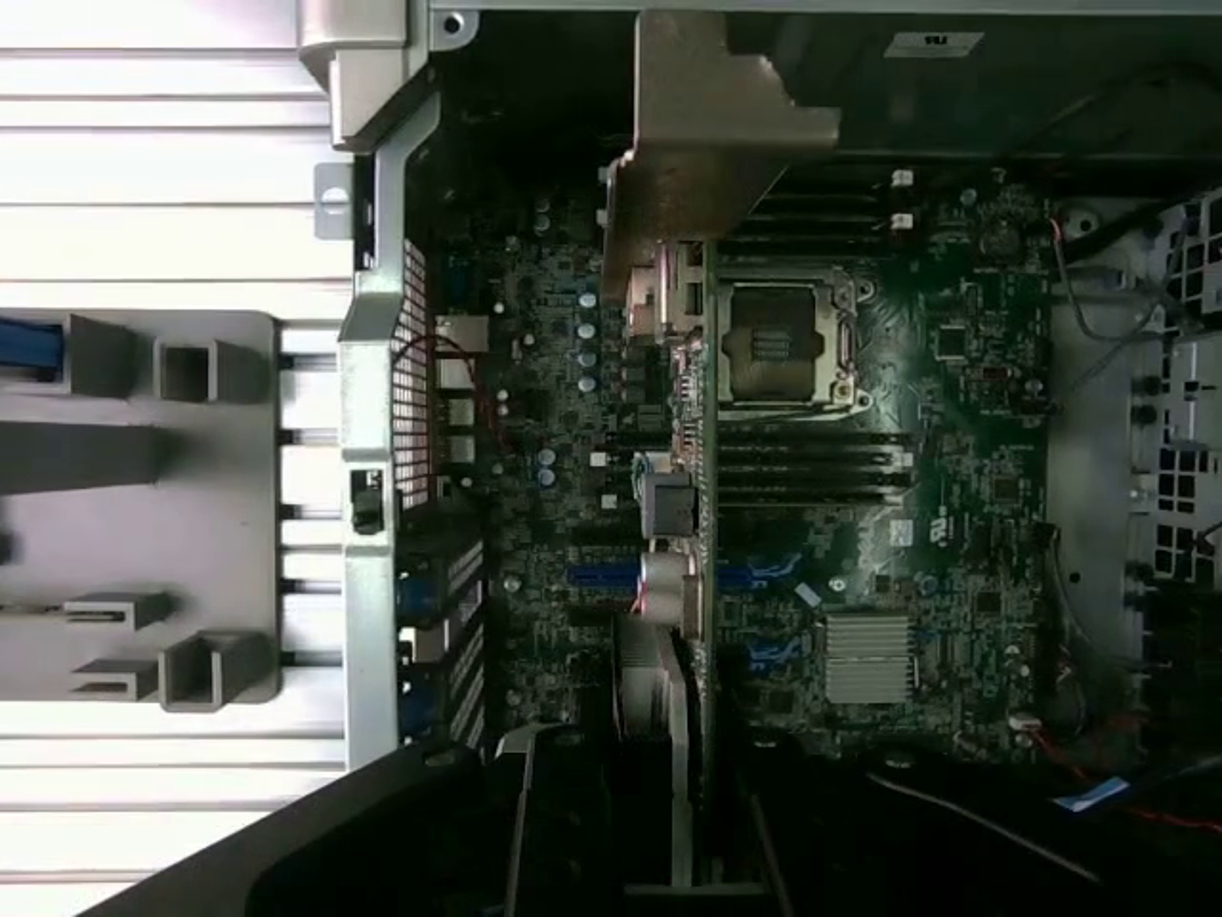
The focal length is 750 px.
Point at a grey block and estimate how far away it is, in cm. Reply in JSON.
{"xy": [205, 669], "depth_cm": 38.2}
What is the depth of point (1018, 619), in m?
0.38
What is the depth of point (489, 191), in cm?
37.4
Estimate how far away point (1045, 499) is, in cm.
38.2
